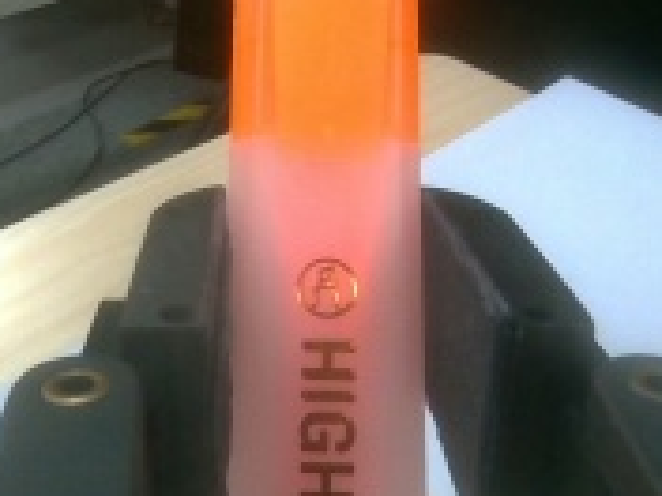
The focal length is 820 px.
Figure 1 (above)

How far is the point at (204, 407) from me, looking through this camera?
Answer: about 7.0cm
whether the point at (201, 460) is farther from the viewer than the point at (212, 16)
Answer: no
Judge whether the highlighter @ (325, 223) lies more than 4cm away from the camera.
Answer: yes
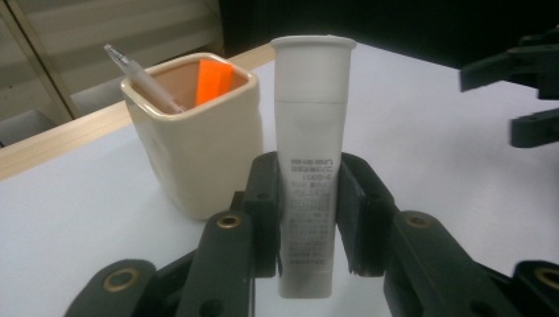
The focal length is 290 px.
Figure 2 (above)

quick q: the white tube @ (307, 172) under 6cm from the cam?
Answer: no
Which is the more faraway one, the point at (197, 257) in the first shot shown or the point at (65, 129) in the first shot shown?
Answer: the point at (65, 129) in the first shot shown
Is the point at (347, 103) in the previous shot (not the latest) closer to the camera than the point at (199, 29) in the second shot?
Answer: yes
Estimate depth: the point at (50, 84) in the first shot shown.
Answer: about 169.4cm
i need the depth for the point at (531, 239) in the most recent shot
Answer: about 22.8cm
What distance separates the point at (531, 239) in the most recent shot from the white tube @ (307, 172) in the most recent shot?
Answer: about 24.6cm
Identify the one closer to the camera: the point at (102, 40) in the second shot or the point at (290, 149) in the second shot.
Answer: the point at (290, 149) in the second shot
